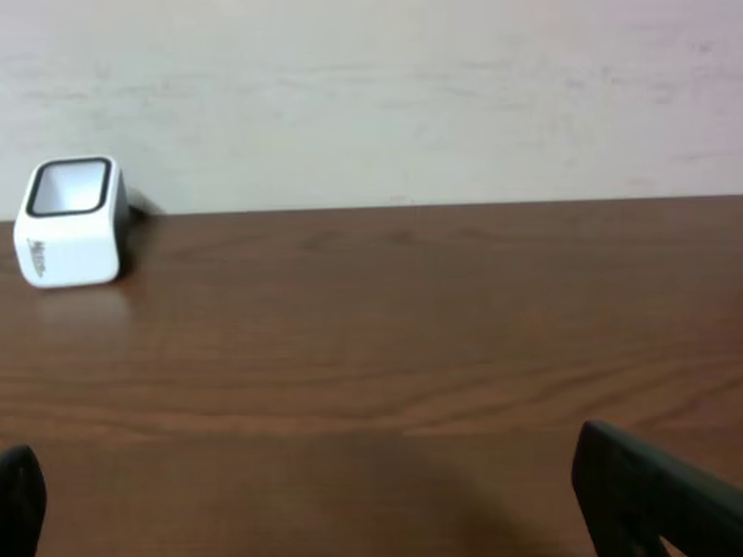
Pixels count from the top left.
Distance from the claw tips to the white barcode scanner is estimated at 43.2 cm.
